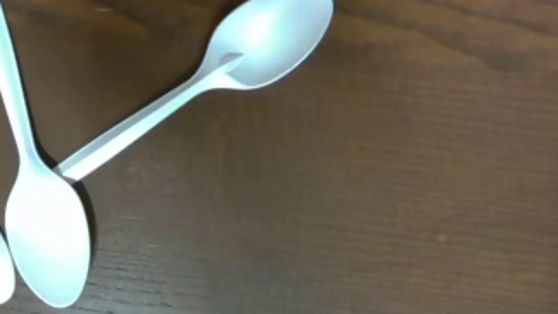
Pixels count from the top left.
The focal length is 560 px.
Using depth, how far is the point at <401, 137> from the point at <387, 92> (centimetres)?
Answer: 2
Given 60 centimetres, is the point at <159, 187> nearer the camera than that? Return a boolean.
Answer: True
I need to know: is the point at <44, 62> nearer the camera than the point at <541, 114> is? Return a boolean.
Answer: True
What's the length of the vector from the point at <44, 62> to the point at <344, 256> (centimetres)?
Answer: 17
